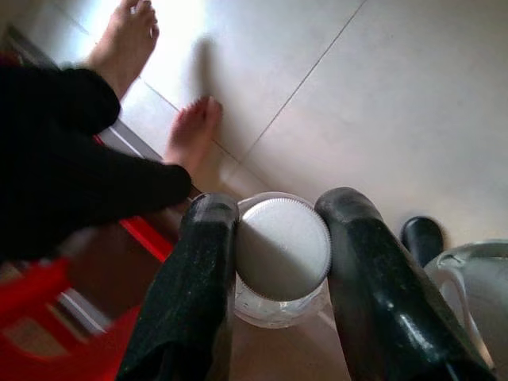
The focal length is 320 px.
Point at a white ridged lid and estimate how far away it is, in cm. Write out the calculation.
Location: (282, 237)
Edges: (283, 198), (283, 300)
Span in pixels = 300 - 198 = 102 px
Physical span ~ 2.7 cm
Distance from the camera = focal length * physical span / span in pixels = 320 * 2.7 / 102 = 8.5 cm
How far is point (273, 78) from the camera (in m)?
0.625
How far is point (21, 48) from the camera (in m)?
0.810
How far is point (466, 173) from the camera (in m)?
0.551
